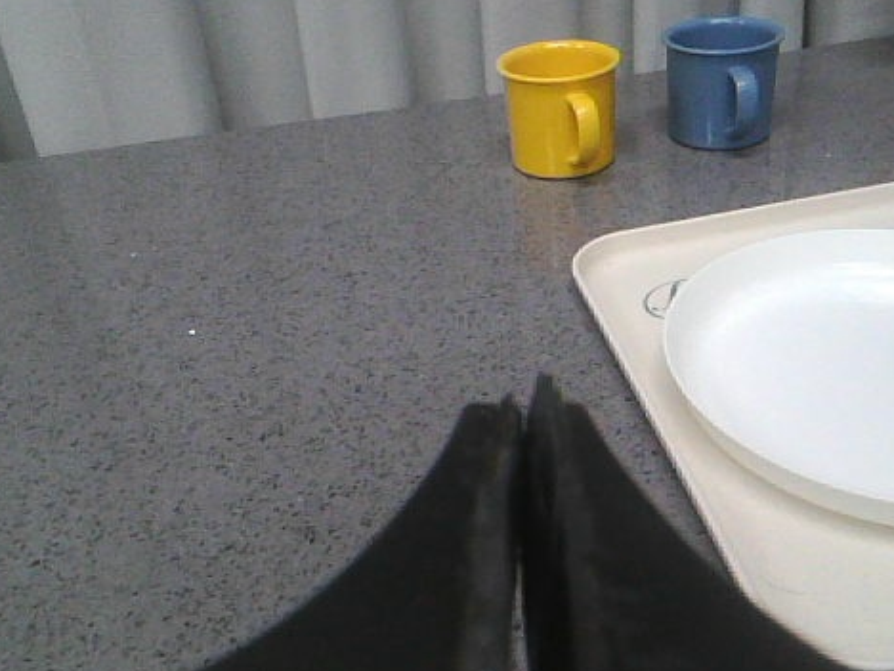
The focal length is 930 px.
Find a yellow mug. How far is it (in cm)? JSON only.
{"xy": [558, 81], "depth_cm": 55.9}
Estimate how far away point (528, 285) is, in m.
0.484
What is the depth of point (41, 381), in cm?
43.9
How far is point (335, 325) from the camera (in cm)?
46.2
